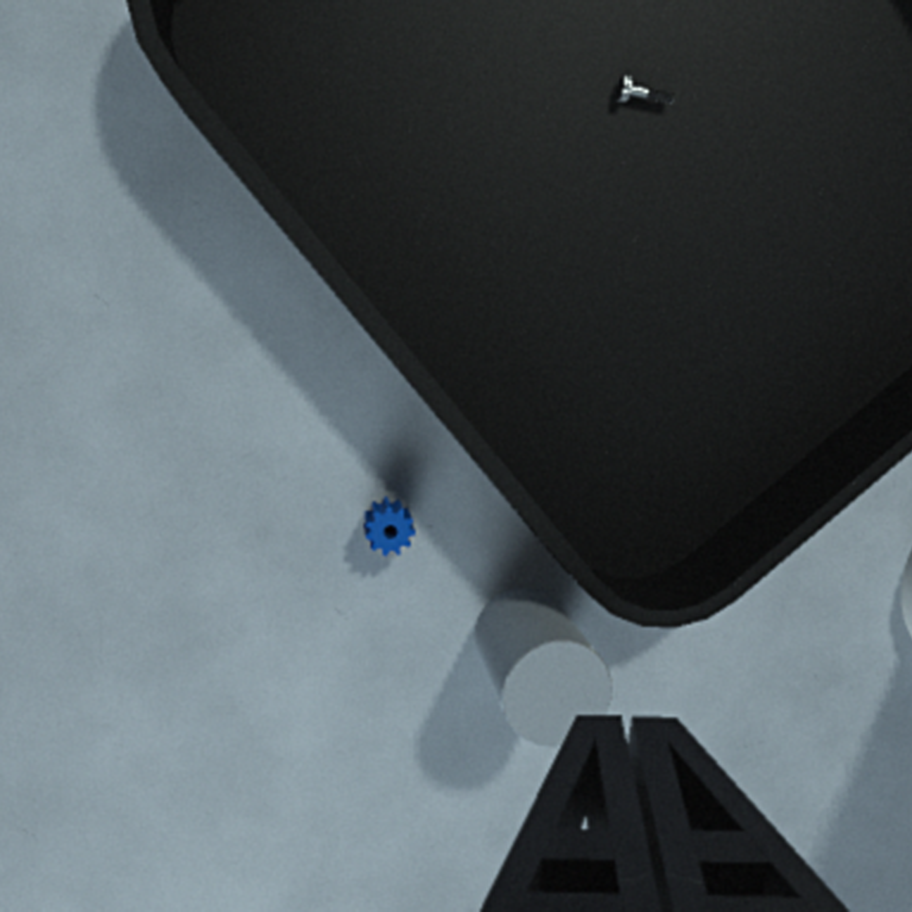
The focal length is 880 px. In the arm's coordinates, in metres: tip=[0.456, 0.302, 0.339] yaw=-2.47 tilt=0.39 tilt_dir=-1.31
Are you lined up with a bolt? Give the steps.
Bolt: at (640, 91)
Going straight down, the gripper lands at: (408, 434)
Error right in the image ~ 0.088 m
Error up in the image ~ 0.135 m
Image right, in the arm's axes = (cos(yaw), sin(yaw)) = (cos(-2.47), sin(-2.47)) = (-0.783, -0.622)
Image up, in the arm's axes = (-sin(yaw), cos(yaw)) = (0.622, -0.783)
Move = error right * image right + error up * image up = 0.088 * (-0.783, -0.622) + 0.135 * (0.622, -0.783) = (0.015, -0.160) m
Target = tip + move = (0.456, 0.302) + (0.015, -0.160) = (0.471, 0.142) m
Length of the move = sqrt(0.015**2 + (-0.160)**2) = 0.161 m
Lined up (within 0.02 m)? 0.161 >= 0.02, so no
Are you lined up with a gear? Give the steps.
Gear: at (390, 533)
Going straight down, the gripper lands at: (408, 434)
Error right in the image ~ -0.008 m
Error up in the image ~ -0.038 m
Image right, in the arm's axes = (cos(yaw), sin(yaw)) = (cos(-2.47), sin(-2.47)) = (-0.783, -0.622)
Image up, in the arm's axes = (-sin(yaw), cos(yaw)) = (0.622, -0.783)
Move = error right * image right + error up * image up = -0.008 * (-0.783, -0.622) + (-0.038) * (0.622, -0.783) = (-0.017, 0.035) m
Target = tip + move = (0.456, 0.302) + (-0.017, 0.035) = (0.439, 0.337) m
Length of the move = sqrt((-0.017)**2 + 0.035**2) = 0.039 m
Lined up (within 0.02 m)? 0.039 >= 0.02, so no
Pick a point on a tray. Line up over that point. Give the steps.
Tray: at (663, 243)
Going straight down, the gripper lands at: (408, 434)
Error right in the image ~ 0.102 m
Error up in the image ~ 0.079 m
Image right, in the arm's axes = (cos(yaw), sin(yaw)) = (cos(-2.47), sin(-2.47)) = (-0.783, -0.622)
Image up, in the arm's axes = (-sin(yaw), cos(yaw)) = (0.622, -0.783)
Move = error right * image right + error up * image up = 0.102 * (-0.783, -0.622) + 0.079 * (0.622, -0.783) = (-0.031, -0.125) m
Target = tip + move = (0.456, 0.302) + (-0.031, -0.125) = (0.425, 0.177) m
Length of the move = sqrt((-0.031)**2 + (-0.125)**2) = 0.129 m
Lined up before moving (within 0.02 m)? 0.129 >= 0.02, so no
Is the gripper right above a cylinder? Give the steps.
Cylinder: at (540, 666)
Going straight down, the gripper lands at: (408, 434)
Error right in the image ~ 0.041 m
Error up in the image ~ -0.075 m
Image right, in the arm's axes = (cos(yaw), sin(yaw)) = (cos(-2.47), sin(-2.47)) = (-0.783, -0.622)
Image up, in the arm's axes = (-sin(yaw), cos(yaw)) = (0.622, -0.783)
Move = error right * image right + error up * image up = 0.041 * (-0.783, -0.622) + (-0.075) * (0.622, -0.783) = (-0.079, 0.033) m
Target = tip + move = (0.456, 0.302) + (-0.079, 0.033) = (0.377, 0.335) m
Length of the move = sqrt((-0.079)**2 + 0.033**2) = 0.086 m
Lined up (within 0.02 m)? 0.086 >= 0.02, so no
